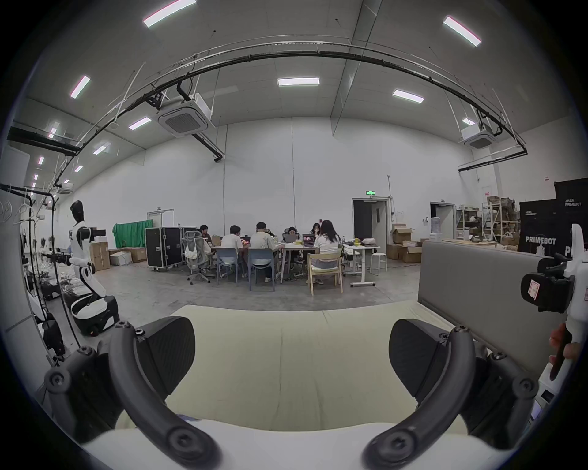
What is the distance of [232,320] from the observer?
109.0cm

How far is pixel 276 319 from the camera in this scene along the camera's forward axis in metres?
1.128

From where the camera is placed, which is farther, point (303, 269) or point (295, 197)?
point (295, 197)

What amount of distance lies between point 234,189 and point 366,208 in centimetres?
516.5

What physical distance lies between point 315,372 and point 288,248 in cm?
290.0

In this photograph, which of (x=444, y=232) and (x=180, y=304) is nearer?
(x=180, y=304)

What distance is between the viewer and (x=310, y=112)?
18.009 ft

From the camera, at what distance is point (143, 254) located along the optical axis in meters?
5.386

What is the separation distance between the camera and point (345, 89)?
343.4 cm

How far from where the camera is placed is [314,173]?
19.217ft

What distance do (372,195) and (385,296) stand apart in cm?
443.8

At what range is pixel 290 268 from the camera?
455.9 centimetres

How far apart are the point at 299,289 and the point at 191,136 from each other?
7369 mm

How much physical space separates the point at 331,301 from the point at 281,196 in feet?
14.026

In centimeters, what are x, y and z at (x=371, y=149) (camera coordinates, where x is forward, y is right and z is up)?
(577.2, 299.9, 335.7)

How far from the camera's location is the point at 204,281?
3.558 m

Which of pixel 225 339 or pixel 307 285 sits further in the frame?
pixel 307 285

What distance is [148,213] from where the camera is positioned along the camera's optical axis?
19.543ft

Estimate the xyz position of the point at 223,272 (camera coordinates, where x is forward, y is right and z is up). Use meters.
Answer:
(4.084, -1.785, -0.918)

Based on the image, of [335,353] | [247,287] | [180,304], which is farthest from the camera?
[247,287]

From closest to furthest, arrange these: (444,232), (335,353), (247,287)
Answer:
(335,353) → (247,287) → (444,232)

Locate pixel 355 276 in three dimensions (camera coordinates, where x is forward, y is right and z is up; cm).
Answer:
(381.1, 142.3, -93.3)

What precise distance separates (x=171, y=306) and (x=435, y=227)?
6.061 meters
